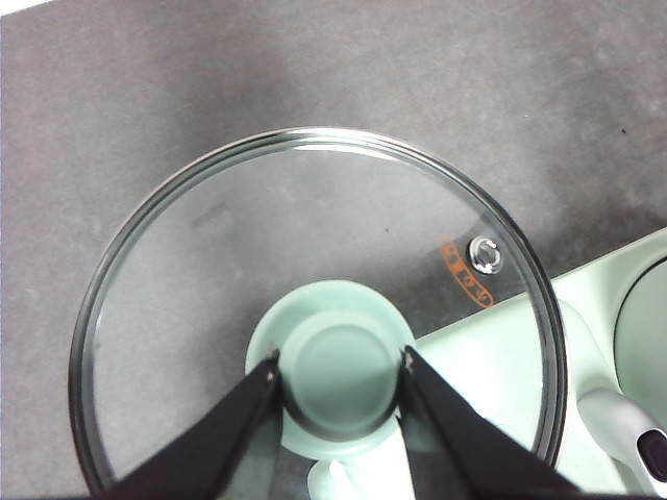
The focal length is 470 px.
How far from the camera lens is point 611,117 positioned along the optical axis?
1.336ft

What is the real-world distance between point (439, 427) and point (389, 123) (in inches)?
13.50

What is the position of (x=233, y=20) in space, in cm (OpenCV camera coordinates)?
(-9.2, -19.8, 40.8)

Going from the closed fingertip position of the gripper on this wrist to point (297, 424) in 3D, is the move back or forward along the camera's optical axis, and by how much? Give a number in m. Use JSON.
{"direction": "back", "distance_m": 0.017}

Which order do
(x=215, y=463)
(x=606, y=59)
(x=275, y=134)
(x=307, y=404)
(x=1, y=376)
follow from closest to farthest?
(x=215, y=463), (x=307, y=404), (x=275, y=134), (x=1, y=376), (x=606, y=59)

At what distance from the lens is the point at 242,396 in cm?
9.5

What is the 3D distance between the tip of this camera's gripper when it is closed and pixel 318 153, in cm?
7.4

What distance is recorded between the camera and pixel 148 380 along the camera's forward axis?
1.125 ft

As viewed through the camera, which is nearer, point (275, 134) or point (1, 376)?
point (275, 134)

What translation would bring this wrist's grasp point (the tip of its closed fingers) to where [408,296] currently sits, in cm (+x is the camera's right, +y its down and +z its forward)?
(5.0, 0.6, 24.0)

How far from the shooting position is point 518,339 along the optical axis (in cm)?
25.1

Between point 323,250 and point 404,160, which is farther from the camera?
point 323,250

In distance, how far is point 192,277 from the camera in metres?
0.344

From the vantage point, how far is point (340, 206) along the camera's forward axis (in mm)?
374

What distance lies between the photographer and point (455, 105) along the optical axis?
0.402 metres

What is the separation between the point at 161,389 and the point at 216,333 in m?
0.054

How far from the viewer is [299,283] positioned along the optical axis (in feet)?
1.185

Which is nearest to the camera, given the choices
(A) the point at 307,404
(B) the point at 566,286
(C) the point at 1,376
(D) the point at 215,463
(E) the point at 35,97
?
(D) the point at 215,463

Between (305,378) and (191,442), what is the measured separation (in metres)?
0.031

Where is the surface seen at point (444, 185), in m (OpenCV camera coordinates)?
(0.035, -0.022, 0.160)

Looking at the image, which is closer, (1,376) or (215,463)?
(215,463)

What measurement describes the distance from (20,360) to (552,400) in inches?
13.92

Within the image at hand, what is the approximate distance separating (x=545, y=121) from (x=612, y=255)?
0.138 m

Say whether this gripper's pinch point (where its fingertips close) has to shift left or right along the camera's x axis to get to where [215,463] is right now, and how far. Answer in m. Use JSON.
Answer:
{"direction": "left", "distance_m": 0.021}

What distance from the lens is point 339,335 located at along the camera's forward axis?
10.8cm

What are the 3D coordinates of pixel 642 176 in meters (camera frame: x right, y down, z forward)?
(0.252, -0.062, 0.398)

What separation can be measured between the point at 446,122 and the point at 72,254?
314 millimetres
